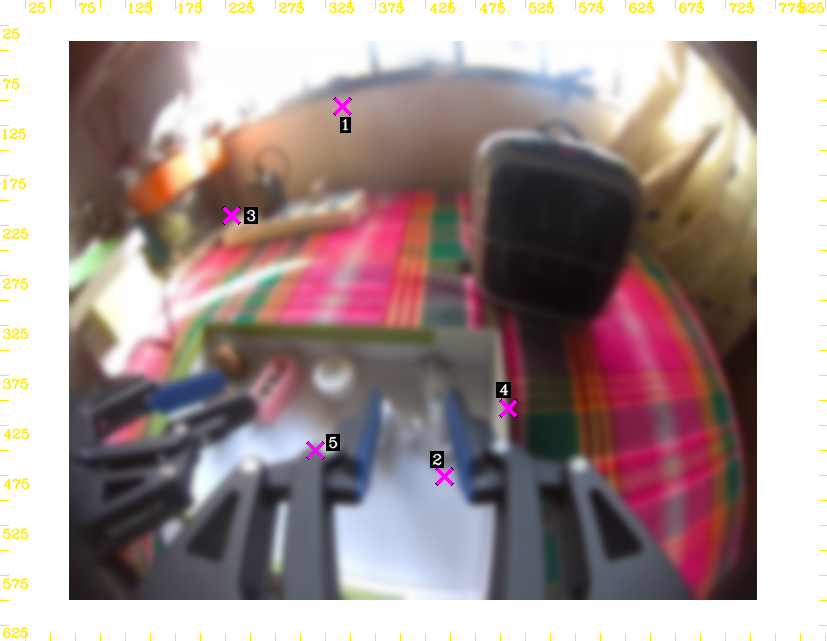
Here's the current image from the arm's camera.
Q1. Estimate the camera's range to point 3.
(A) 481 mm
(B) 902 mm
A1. A

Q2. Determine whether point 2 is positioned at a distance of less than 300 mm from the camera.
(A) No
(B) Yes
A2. B

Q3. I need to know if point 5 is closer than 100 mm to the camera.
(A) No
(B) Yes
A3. B

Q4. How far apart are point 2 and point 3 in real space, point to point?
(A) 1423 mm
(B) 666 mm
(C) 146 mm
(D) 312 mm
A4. B

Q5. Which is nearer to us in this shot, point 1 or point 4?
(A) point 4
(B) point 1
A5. A

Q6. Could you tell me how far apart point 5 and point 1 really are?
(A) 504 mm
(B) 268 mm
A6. A

